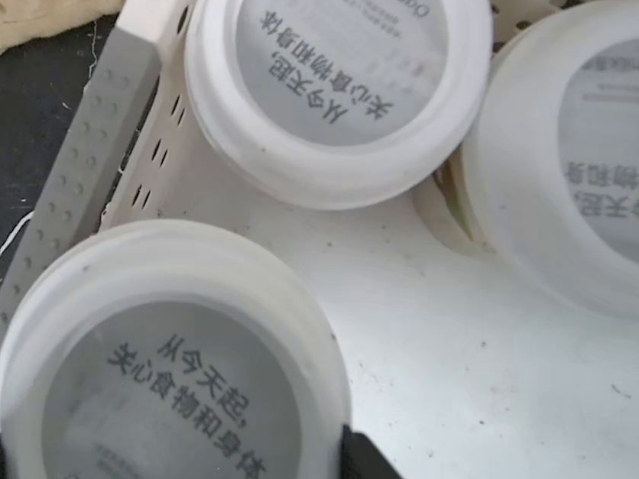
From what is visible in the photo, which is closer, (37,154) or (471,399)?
(37,154)

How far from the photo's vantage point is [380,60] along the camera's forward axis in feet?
0.430

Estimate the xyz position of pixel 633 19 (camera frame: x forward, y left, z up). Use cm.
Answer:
(13.7, -6.8, 4.8)

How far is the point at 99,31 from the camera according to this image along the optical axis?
0.188 meters

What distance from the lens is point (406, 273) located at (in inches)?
8.13

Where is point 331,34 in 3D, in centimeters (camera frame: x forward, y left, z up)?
(13.0, -0.2, 4.8)

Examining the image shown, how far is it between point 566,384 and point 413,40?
0.455ft

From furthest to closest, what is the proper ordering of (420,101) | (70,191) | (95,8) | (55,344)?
(95,8) > (420,101) > (70,191) > (55,344)

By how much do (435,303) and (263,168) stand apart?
0.357ft

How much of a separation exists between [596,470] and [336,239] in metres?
0.112

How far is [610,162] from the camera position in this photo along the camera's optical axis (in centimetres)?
14.4

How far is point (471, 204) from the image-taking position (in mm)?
143

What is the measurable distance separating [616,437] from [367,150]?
0.154 metres

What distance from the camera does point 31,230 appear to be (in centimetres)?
10.4

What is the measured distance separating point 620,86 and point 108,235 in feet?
0.409

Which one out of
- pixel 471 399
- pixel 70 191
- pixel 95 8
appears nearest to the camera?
pixel 70 191

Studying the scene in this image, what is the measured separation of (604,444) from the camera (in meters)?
0.221

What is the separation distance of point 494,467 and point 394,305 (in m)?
0.060

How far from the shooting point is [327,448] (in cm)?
9.0

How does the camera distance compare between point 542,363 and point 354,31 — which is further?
point 542,363

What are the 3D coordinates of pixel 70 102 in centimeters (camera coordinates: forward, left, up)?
(18.6, 10.0, 5.1)

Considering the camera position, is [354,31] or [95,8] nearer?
[354,31]

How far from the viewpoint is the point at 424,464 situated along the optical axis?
0.209m
